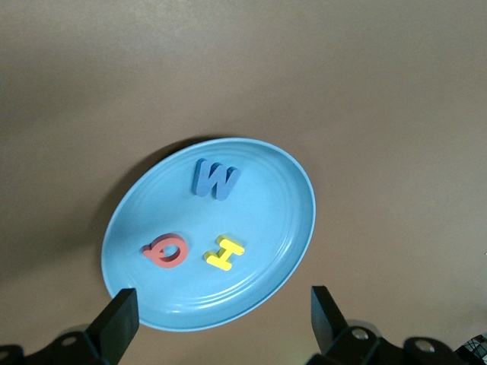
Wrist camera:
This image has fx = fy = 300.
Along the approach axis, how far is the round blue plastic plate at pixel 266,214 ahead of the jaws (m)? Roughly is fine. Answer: 0.13 m
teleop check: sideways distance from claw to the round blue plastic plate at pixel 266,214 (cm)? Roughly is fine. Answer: 3 cm to the right
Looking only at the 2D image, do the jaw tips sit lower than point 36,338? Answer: no
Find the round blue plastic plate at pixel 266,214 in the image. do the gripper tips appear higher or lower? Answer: lower
